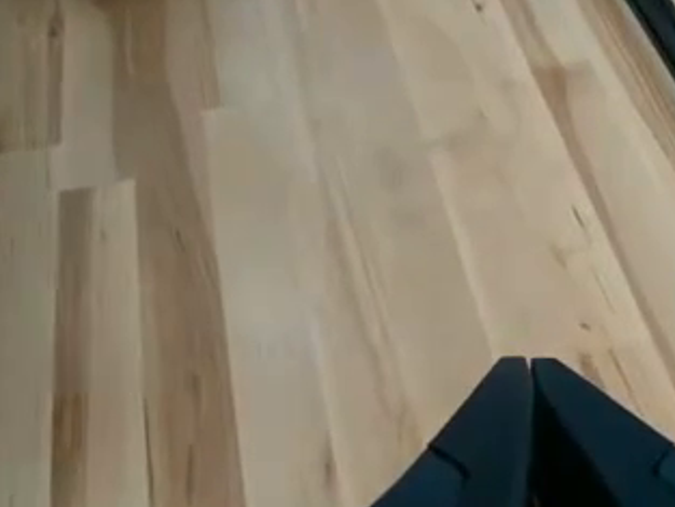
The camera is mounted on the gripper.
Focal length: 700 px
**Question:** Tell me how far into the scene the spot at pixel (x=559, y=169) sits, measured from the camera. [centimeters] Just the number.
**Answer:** 42.6

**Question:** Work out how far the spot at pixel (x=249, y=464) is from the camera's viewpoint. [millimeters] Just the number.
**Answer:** 351

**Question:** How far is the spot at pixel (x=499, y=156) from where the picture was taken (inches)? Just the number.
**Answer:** 17.2

